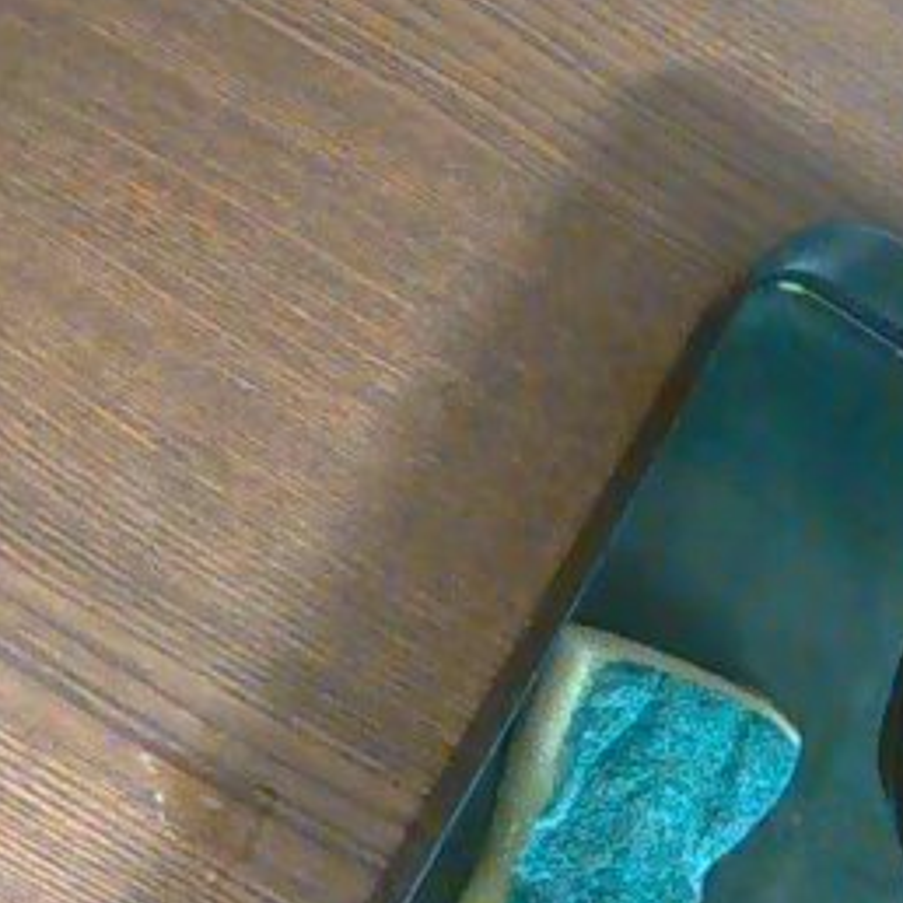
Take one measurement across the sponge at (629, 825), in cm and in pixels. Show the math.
Physical size ≈ 4.7 cm
Endpoints: (504, 772), (716, 863)
Size in pixels = sqrt((716 - 504)^2 + (863 - 772)^2) = 231 px
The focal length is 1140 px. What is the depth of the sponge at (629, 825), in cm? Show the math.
Distance = focal length * physical size / size in pixels = 1140 * 4.7 / 231 = 23.2 cm
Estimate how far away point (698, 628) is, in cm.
26.3
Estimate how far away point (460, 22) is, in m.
0.284
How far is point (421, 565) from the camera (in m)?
0.263
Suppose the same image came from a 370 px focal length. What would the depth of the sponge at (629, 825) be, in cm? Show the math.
Distance = focal length * physical size / size in pixels = 370 * 4.7 / 231 = 7.5 cm
